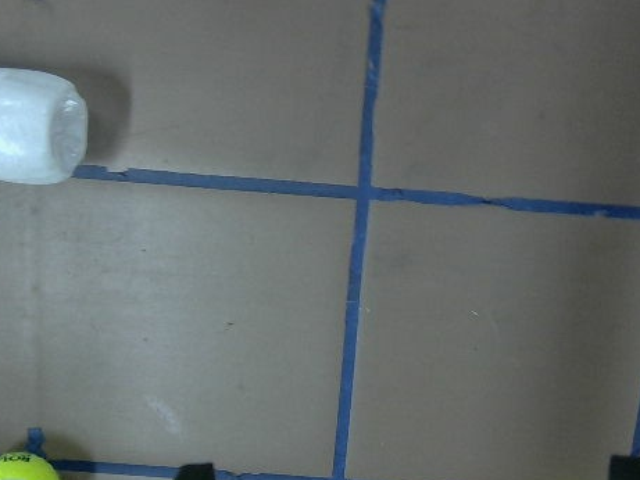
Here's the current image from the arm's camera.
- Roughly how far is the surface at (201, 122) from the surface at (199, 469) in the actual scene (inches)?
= 14.2
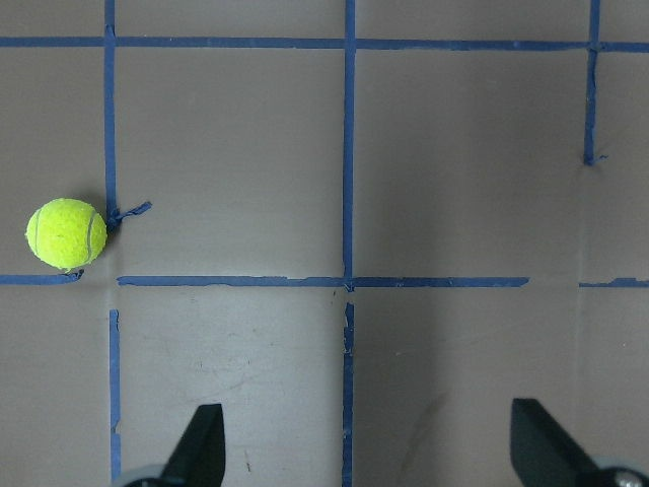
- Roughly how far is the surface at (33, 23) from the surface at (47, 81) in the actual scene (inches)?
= 2.3
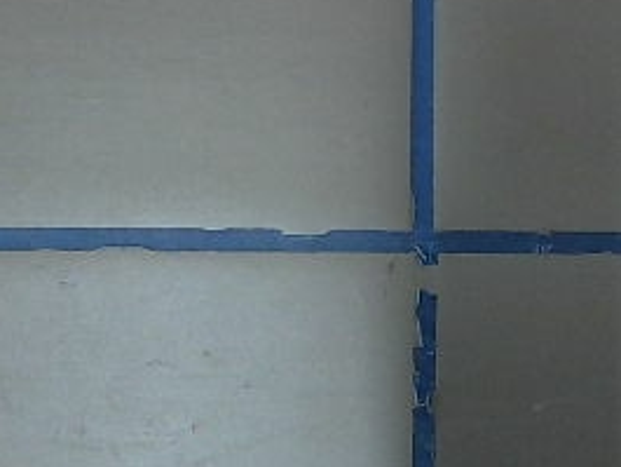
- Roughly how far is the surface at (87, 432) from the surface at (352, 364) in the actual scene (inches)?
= 4.8
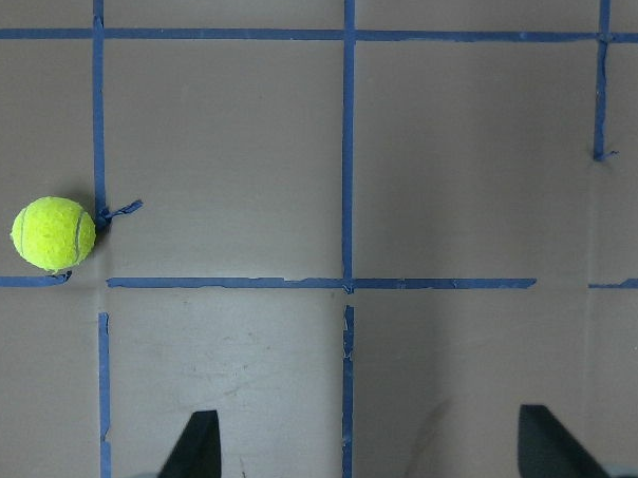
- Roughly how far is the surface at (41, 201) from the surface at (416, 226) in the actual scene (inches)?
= 13.5
